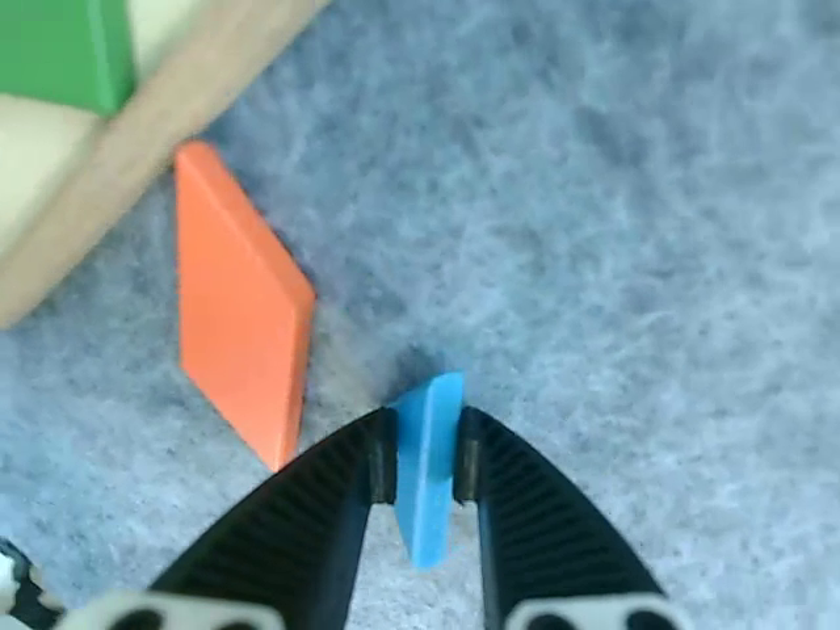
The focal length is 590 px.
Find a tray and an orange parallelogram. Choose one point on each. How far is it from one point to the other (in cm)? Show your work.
Tray: pixel (145, 125), depth ~ 10.2 cm
Orange parallelogram: pixel (240, 305), depth ~ 11.2 cm
Offset across the image ~ 3.3 cm
Depth offset = 11.2 - 10.2 = 1.0 cm
Straight-line distance = sqrt(offset across the image**2 + depth offset**2) = sqrt(3.3**2 + 1.0**2) = 3.4 cm
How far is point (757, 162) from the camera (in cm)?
9.6
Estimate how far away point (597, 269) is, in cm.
10.9
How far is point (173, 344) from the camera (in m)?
0.13
